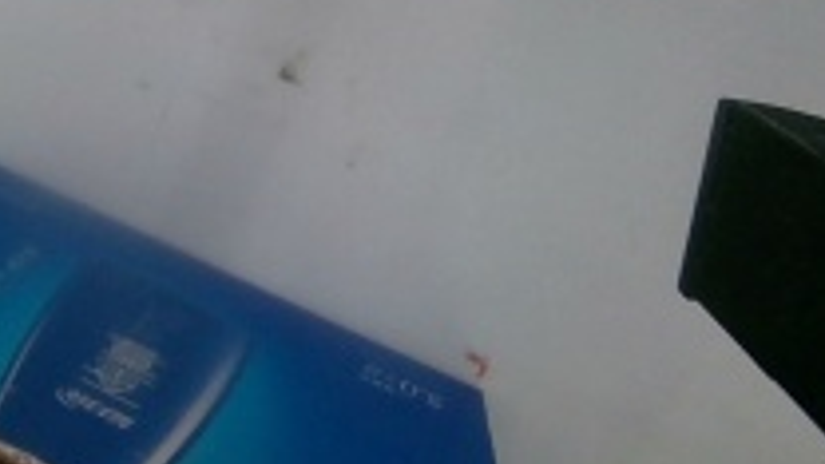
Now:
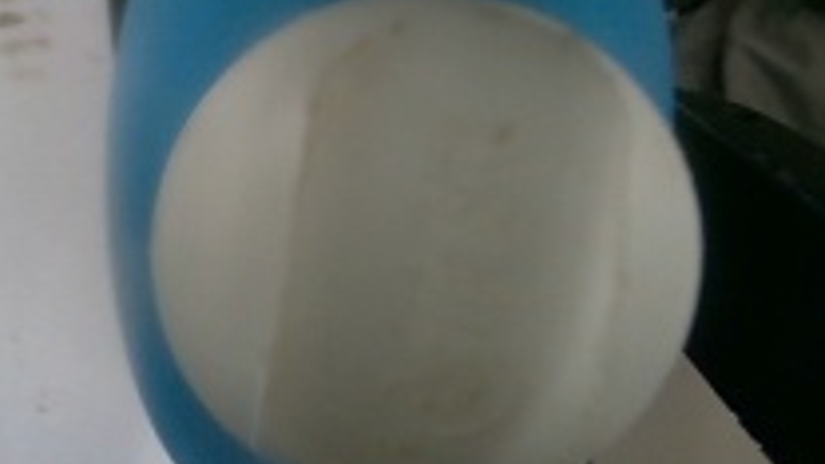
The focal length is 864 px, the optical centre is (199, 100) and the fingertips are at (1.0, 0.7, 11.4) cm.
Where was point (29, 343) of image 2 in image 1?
[365, 91]
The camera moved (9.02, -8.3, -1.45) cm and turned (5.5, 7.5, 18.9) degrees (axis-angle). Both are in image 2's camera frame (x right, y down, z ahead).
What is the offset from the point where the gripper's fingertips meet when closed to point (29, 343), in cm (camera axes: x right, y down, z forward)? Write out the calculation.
Match in image 1: (365, 91)
Lens distortion: small
Corrected for the turn = (365, 91) rotated by (-5.5, -7.5, -18.9) degrees = (254, 138)
Parallax in x = 254 - 29 = 225 px
Pixels from centre = 254 - 199 = 55 px
Depth = (focal length * move right - pixels from centre * move ahead) / parallax = (864 * 9.02 - 55 * (-1.45)) / 225 = (7793.28 - (-79.75)) / 225 = 7873.03 / 225 = 35.0 cm
Right of the camera = (x - centre x) * depth / focal length = (29 - 199) * 35.0 / 864 = -6.9 cm
Down from the camera = (y - centre y) * depth / focal length = (343 - 100) * 35.0 / 864 = 9.8 cm
From the fingertips = (right, down, depth) - fingertips = (-6.9, 9.8, 35.0) - (1.0, 0.7, 11.4) = (-7.9, 9.1, 23.6) cm
Between the fingers? no
